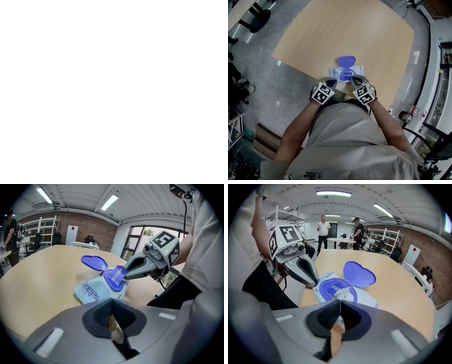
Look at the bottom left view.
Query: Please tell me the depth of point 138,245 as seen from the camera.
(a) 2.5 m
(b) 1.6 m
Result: a
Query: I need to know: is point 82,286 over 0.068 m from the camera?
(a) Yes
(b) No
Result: a
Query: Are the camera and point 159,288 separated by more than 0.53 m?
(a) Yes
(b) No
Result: b
